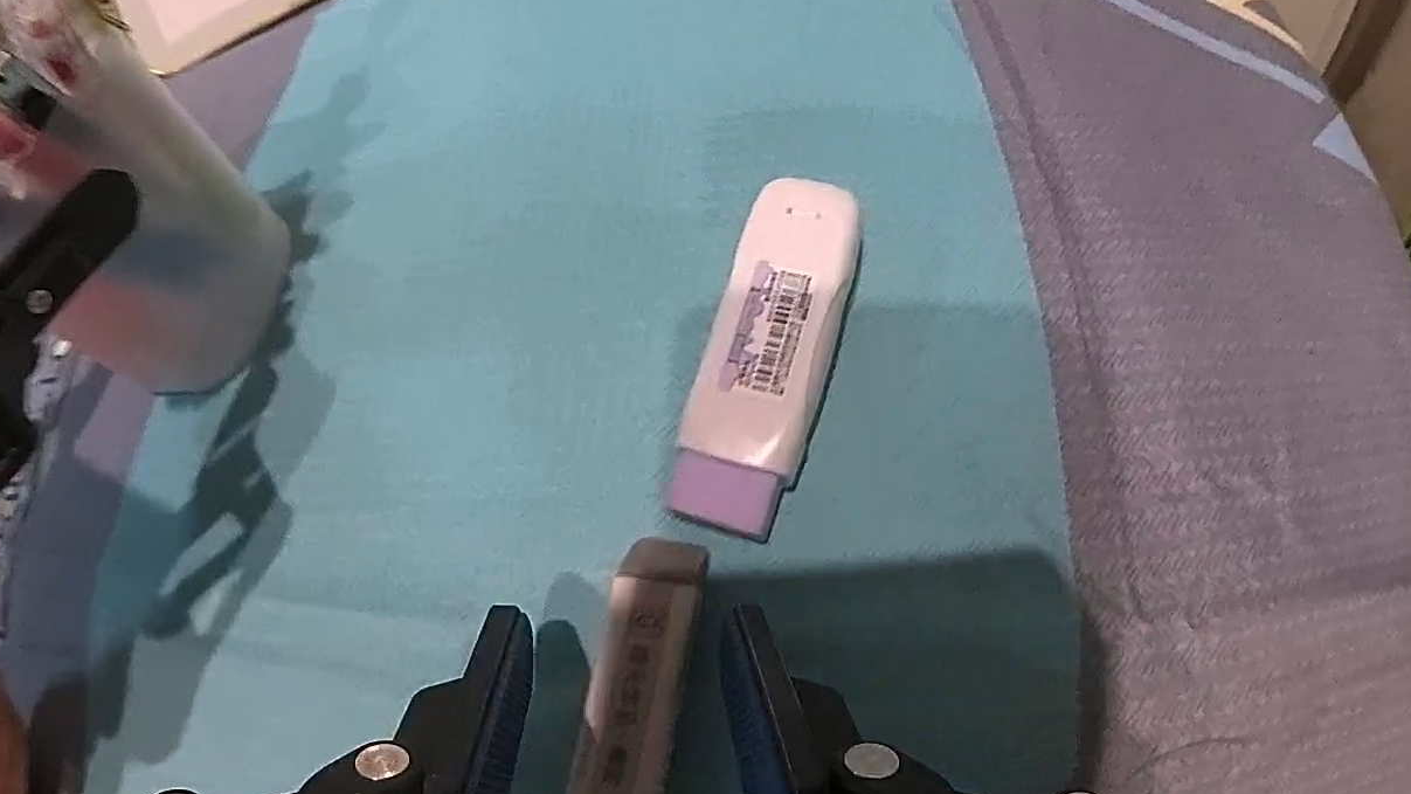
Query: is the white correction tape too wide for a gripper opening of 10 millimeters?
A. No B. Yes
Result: B.
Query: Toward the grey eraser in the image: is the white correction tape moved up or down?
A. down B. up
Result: A.
